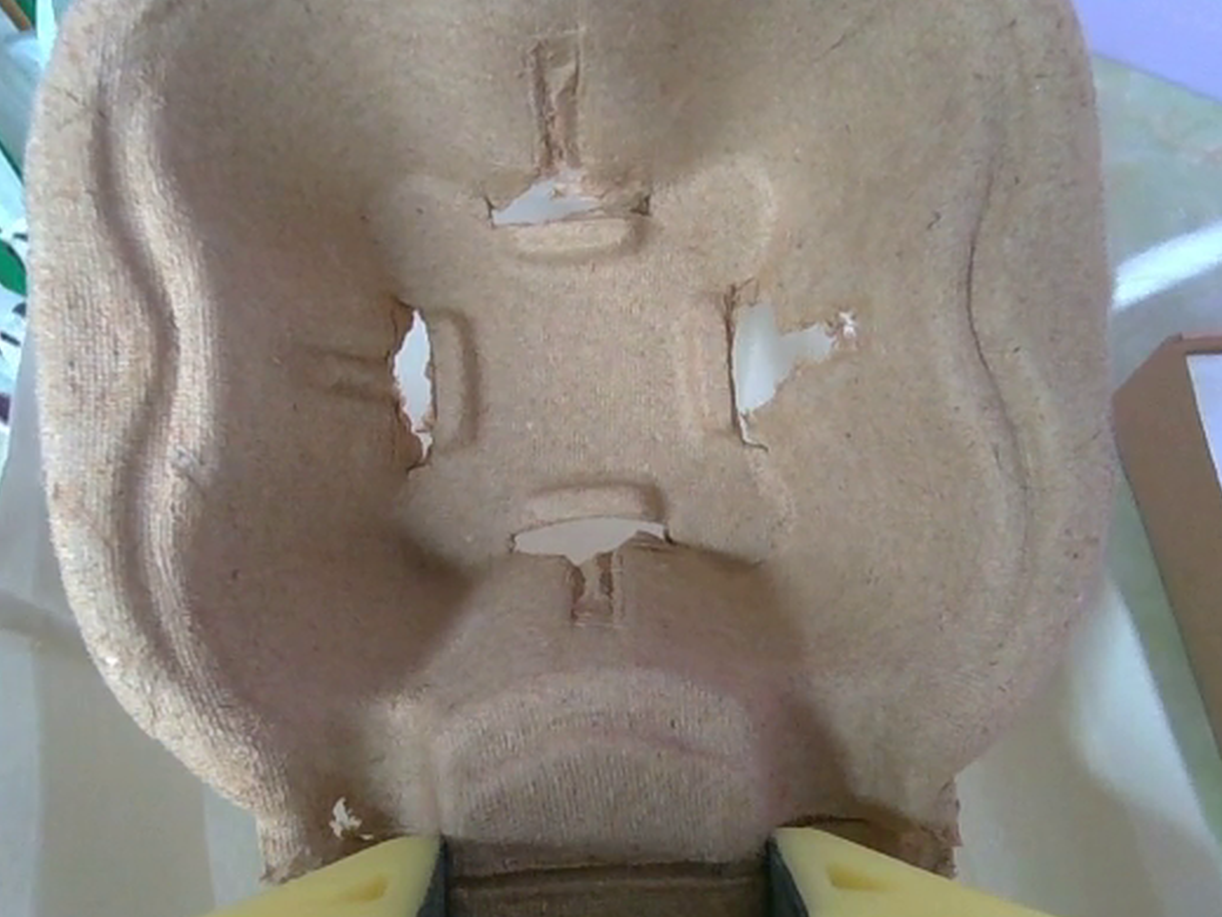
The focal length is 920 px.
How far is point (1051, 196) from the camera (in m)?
0.088
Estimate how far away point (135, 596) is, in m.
0.087
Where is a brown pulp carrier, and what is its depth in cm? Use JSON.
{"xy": [574, 426], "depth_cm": 11.9}
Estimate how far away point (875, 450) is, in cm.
10.4
